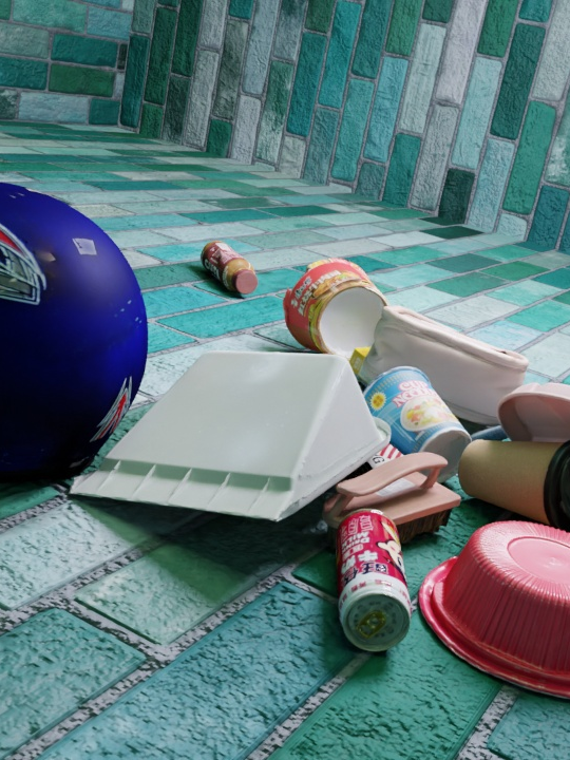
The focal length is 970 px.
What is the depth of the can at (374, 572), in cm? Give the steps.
Opposite edges: (363, 509), (381, 652)
Physical span ≈ 11.2 cm
Span in the image = √((381 − 363)² + (652 − 509)²) = 144 px
Distance from the camera = focal length × physical span / span in the image = 970 × 11.2 / 144 = 75.4 cm
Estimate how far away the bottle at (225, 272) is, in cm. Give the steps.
Opposite edges: (206, 244), (253, 291)
Physical span ≈ 11.4 cm
Span in the image = √((253 − 206)² + (291 − 244)²) = 66 px
Distance from the camera = focal length × physical span / span in the image = 970 × 11.4 / 66 = 167.5 cm
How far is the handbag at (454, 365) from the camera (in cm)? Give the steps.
Opposite edges: (375, 329), (522, 384)
Physical span ≈ 20.3 cm
Span in the image = √((522 − 375)² + (384 − 329)²) = 157 px
Distance from the camera = focal length × physical span / span in the image = 970 × 20.3 / 157 = 125.4 cm
